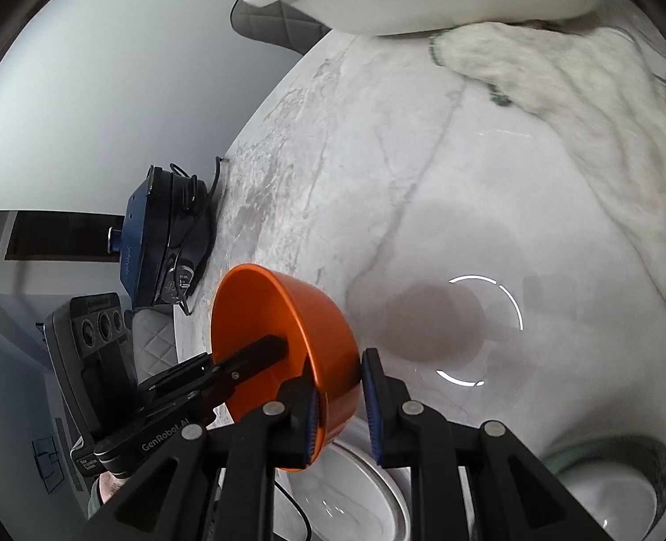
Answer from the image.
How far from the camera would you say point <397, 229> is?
About 21.6 centimetres
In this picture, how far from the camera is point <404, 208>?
About 21.3 centimetres
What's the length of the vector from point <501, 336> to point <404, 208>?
About 12.3 centimetres
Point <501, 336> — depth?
About 15.1 centimetres
